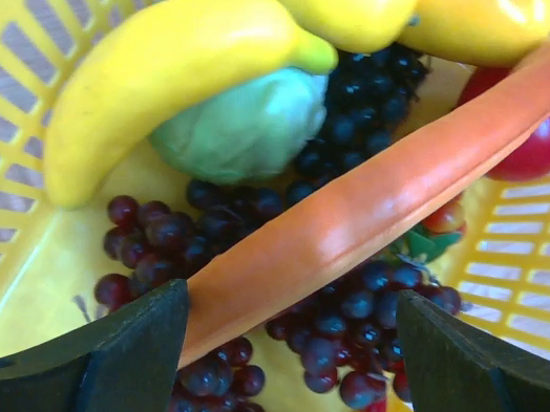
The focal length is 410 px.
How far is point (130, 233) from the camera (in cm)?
22.4
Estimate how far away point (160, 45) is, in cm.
14.3
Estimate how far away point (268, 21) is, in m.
0.148
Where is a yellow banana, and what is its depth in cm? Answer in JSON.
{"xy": [194, 45], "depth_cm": 14.3}
